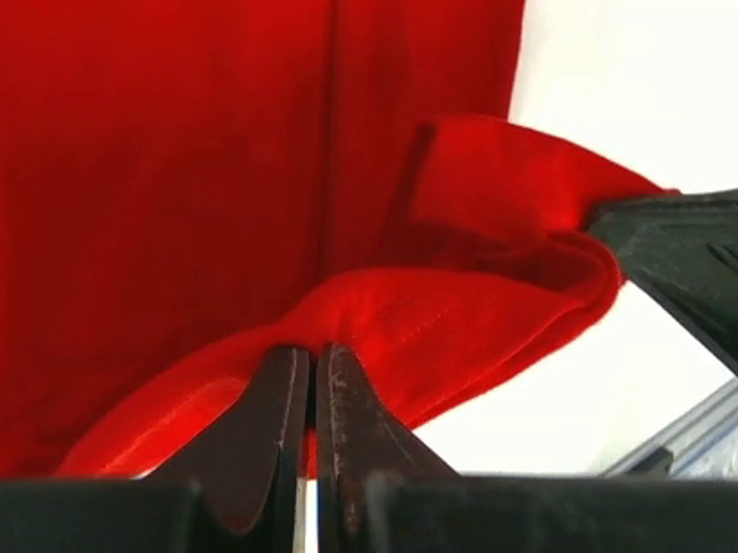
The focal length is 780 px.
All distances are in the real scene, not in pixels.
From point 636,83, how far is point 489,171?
0.724 feet

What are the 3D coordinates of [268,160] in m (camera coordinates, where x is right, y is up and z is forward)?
(-0.032, 0.037, 0.243)

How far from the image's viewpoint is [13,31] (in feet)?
0.583

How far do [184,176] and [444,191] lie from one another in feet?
0.248

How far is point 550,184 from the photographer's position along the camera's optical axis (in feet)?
0.744

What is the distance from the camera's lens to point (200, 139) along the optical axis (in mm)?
223

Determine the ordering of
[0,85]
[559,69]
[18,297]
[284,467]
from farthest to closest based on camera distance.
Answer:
[559,69] → [18,297] → [0,85] → [284,467]

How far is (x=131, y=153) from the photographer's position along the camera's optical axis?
209 mm

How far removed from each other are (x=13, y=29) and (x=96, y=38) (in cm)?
2.0

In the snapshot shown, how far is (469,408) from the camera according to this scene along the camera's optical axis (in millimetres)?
404

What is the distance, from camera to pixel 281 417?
3.96 inches

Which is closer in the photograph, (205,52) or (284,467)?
(284,467)

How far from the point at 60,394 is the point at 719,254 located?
197 millimetres

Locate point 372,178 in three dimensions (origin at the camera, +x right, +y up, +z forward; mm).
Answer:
(1, 34, 270)

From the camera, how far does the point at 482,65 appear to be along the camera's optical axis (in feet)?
0.979

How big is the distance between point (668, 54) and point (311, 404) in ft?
1.214

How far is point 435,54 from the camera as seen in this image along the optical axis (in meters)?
0.278

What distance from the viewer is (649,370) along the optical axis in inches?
22.04

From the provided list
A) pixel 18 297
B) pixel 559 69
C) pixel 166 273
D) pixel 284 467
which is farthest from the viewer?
pixel 559 69

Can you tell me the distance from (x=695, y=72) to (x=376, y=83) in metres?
0.261

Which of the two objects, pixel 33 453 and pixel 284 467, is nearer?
pixel 284 467

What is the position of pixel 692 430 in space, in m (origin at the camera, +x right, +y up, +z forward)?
(0.271, -0.129, 0.673)
